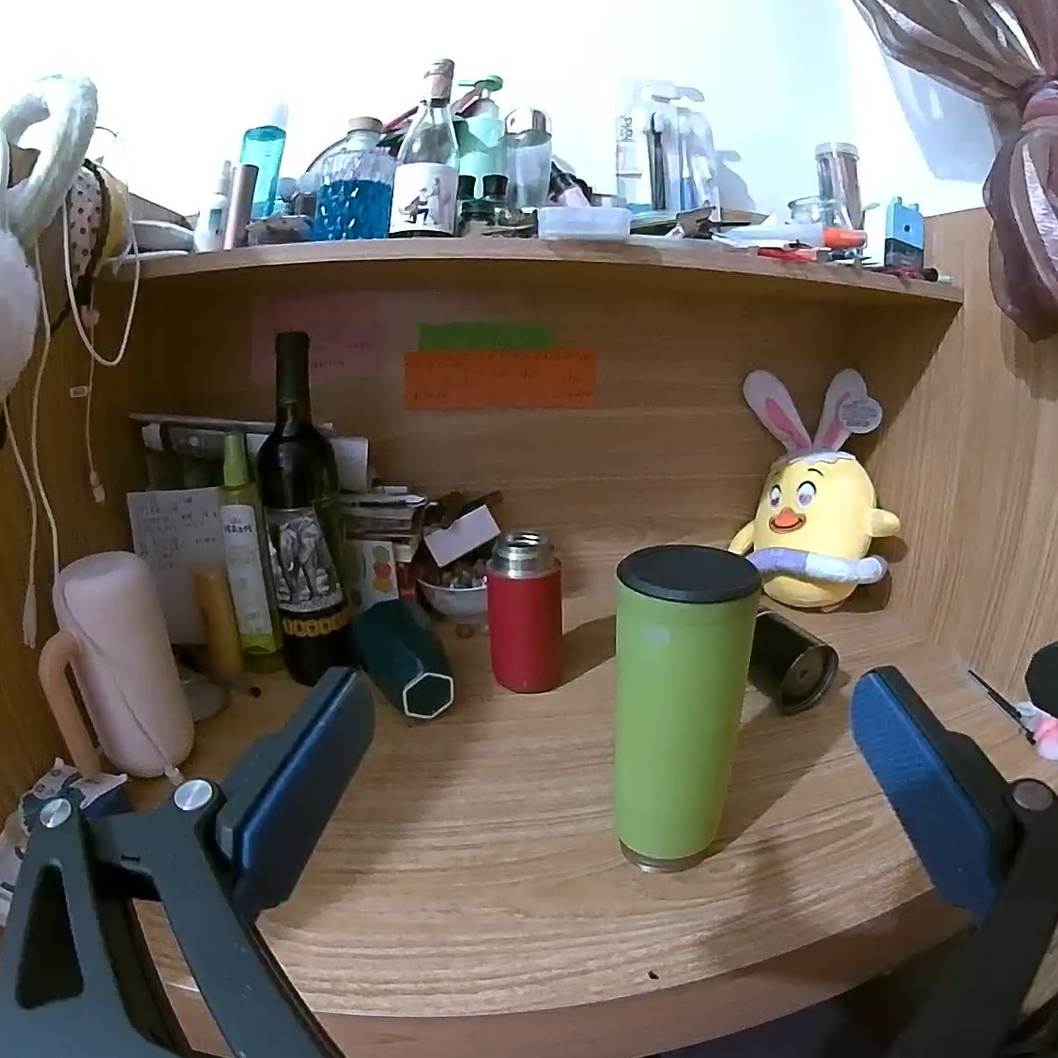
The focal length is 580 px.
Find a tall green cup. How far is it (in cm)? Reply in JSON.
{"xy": [684, 620], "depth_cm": 23.4}
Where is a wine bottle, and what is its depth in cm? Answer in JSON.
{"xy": [298, 467], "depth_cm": 40.5}
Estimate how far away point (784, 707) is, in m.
0.44
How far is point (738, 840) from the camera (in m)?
0.31
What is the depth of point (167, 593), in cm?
41.0
